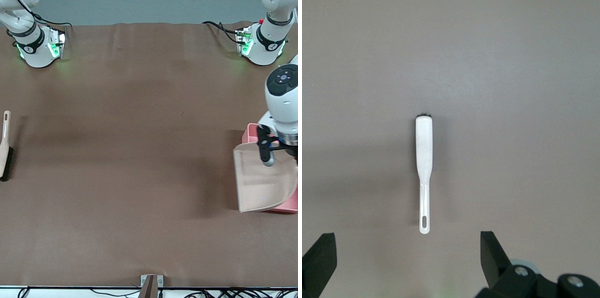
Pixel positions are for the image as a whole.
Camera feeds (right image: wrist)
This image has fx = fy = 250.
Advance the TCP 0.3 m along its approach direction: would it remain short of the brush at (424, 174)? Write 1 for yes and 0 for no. 1
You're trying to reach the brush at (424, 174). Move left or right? That's right.
